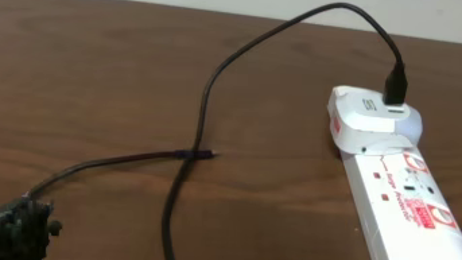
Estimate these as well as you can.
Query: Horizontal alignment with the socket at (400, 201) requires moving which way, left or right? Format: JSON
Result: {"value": "right"}
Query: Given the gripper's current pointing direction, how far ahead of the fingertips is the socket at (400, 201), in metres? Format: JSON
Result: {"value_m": 0.166}
